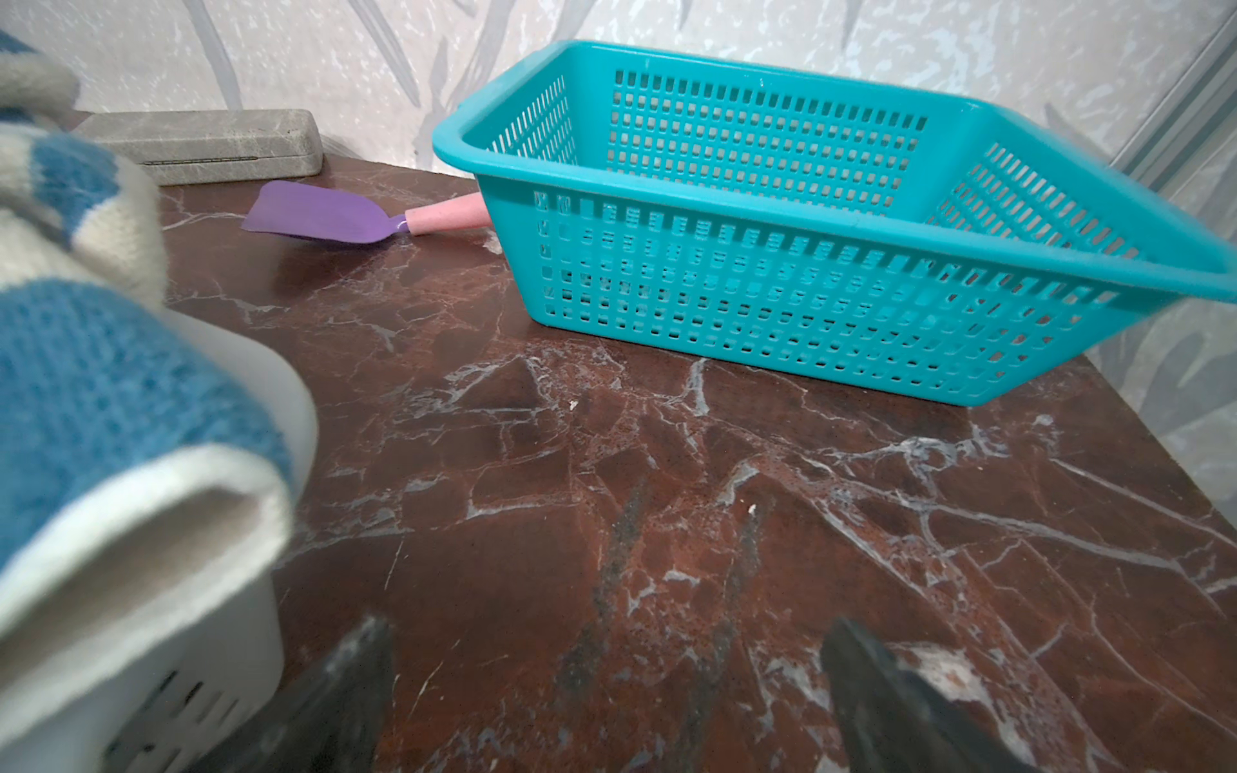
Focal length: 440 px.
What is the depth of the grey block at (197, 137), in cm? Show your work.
Actual span ≈ 6.1 cm
Edges: (197, 111), (199, 182)
Span in pixels = √((199 − 197)² + (182 − 111)²) = 71 px
Depth = focal length × actual span ÷ span in pixels = 440 × 6.1 ÷ 71 = 37.8 cm
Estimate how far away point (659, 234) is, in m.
0.199
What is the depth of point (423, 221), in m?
0.329
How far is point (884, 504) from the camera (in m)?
0.212
